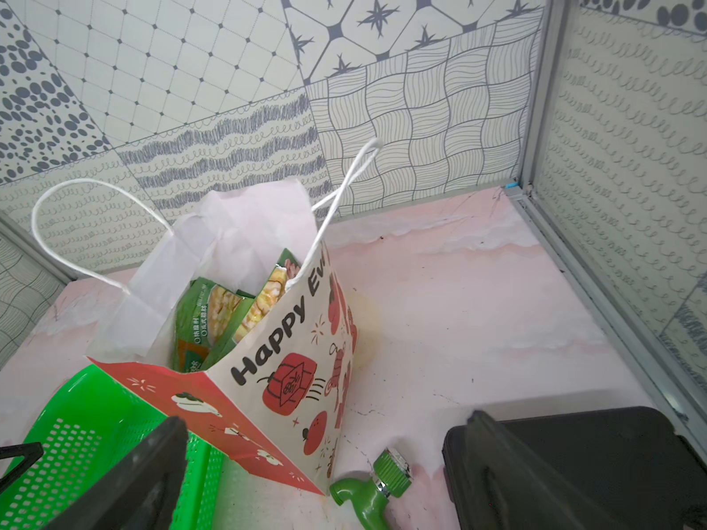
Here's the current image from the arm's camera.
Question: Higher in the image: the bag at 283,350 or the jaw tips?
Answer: the bag at 283,350

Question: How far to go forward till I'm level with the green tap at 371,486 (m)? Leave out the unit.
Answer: 0.115

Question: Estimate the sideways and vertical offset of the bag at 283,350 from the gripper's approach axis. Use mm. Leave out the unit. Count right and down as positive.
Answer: (-32, 76)

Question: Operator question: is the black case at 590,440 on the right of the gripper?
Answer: yes

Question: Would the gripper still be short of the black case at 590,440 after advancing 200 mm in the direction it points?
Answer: no

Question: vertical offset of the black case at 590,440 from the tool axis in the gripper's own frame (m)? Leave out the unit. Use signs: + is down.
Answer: 0.160

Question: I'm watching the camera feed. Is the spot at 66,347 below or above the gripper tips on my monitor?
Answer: above

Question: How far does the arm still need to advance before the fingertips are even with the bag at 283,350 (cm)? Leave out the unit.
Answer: 11.6

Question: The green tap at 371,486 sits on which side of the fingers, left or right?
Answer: right

